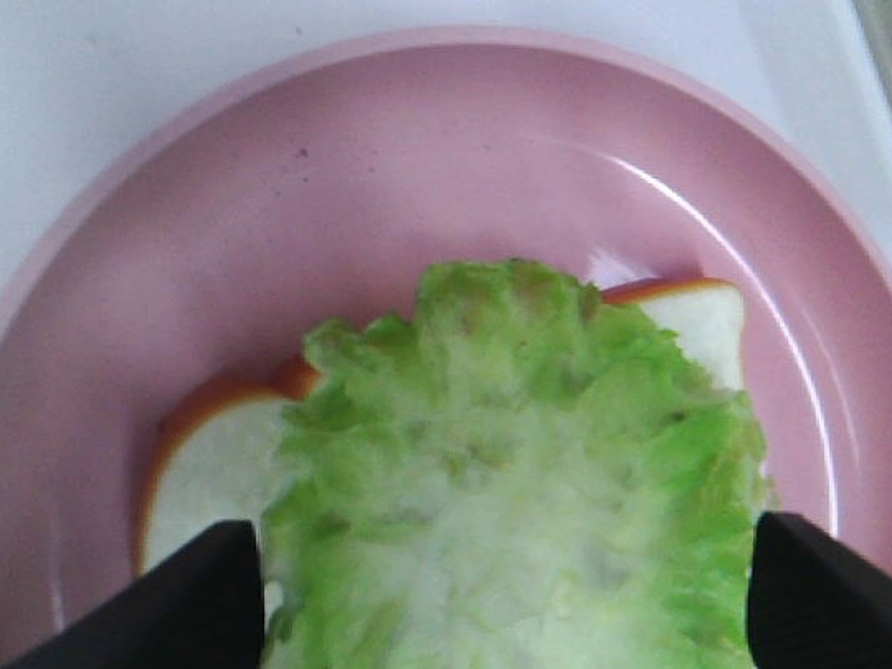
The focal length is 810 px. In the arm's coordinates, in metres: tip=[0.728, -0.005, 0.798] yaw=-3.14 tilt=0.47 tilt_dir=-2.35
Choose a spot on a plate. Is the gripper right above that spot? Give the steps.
Plate: at (296, 202)
Going straight down, the gripper lands at: (432, 517)
Gap right in the picture ≈ -0.024 m
Gap up in the picture ≈ 0.061 m
Picture right, in the arm's axes = (cos(yaw), sin(yaw)) = (cos(-3.14), sin(-3.14)) = (-1.000, -0.002)
Picture up, in the arm's axes = (-sin(yaw), cos(yaw)) = (0.002, -1.000)
Move = gap right × picture right + gap up × picture up = -0.024 × (-1.000, -0.002) + 0.061 × (0.002, -1.000) = (0.024, -0.061) m
Target = tip + move = (0.728, -0.005) + (0.024, -0.061) = (0.752, -0.066) m
Length of the move = √(0.024² + (-0.061)²) = 0.066 m
Lined up (within 0.02 m)? 0.066 ≥ 0.02, so no
